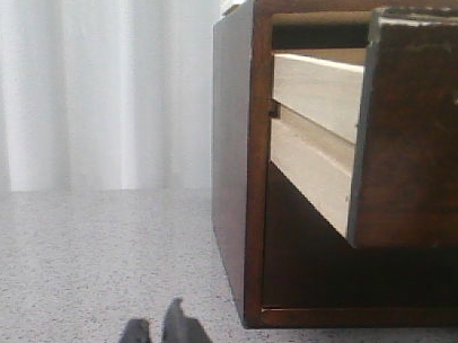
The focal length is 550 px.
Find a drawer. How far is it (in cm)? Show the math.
Pixel: (398, 133)
Endpoints: (397, 9), (397, 246)
Span in the image = 246 - 9 = 237 px
Actual span: about 7.9 cm
Distance from the camera = focal length * actual span / span in the image = 550 * 7.9 / 237 = 18.3 cm
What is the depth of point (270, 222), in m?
0.35
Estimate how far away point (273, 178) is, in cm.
34.3
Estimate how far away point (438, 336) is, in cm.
35.8
